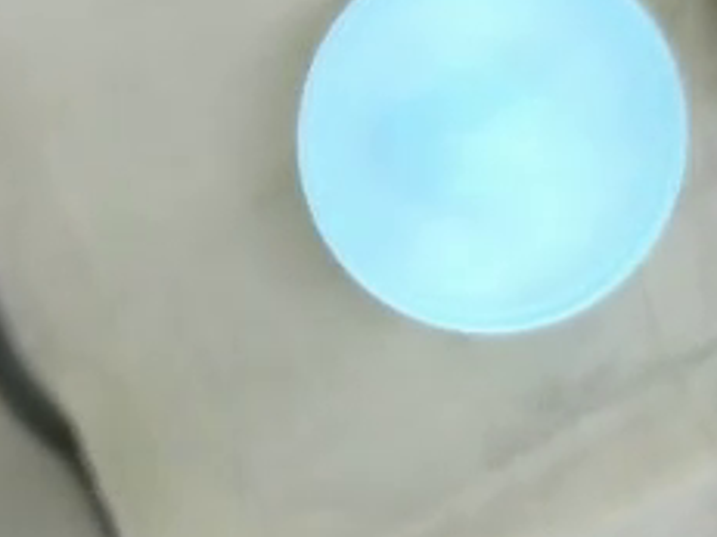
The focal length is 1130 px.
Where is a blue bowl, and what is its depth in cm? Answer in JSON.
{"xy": [491, 135], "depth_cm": 33.0}
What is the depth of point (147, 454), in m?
0.361
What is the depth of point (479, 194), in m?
0.330
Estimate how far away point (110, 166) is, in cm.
35.3
